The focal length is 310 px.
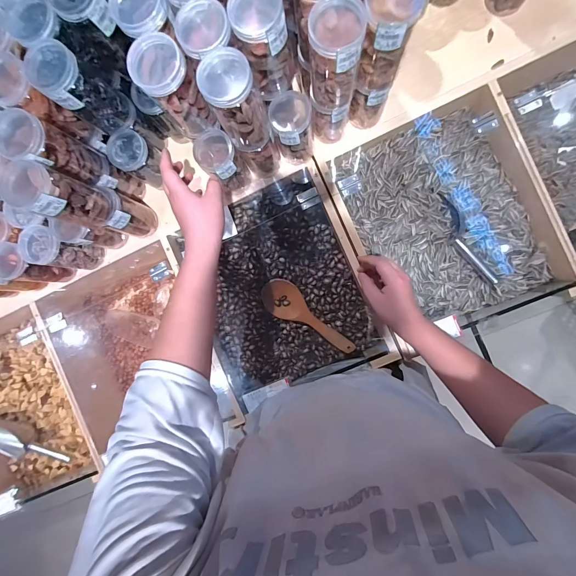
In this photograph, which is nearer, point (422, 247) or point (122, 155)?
point (122, 155)

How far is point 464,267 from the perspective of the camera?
1.948 feet

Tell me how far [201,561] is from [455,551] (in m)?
0.178

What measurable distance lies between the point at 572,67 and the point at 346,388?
844mm

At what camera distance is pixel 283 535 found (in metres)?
0.243

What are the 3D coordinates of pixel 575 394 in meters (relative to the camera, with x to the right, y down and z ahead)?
(1.322, 0.489, 1.426)

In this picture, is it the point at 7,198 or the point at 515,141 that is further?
the point at 515,141

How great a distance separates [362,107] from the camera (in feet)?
1.710

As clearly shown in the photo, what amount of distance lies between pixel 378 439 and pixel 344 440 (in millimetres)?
38

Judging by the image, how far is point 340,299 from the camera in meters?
0.642

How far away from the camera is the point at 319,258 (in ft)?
2.065

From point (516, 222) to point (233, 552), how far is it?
2.208ft

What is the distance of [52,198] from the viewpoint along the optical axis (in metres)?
0.405

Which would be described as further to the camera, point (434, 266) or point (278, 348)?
point (278, 348)

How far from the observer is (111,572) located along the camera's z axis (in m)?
0.219

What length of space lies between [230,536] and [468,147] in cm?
70.2

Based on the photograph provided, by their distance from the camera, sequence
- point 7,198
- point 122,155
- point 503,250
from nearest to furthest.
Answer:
point 7,198, point 122,155, point 503,250

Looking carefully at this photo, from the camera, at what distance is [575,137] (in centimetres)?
67.3

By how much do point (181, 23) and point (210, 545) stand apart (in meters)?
0.538

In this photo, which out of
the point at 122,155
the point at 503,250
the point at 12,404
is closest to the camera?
the point at 122,155

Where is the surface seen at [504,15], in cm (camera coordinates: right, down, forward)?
(38.3, -48.2, 54.7)

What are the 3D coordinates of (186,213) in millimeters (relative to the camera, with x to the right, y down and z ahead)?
(-140, -103, 428)

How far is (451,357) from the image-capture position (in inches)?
17.47
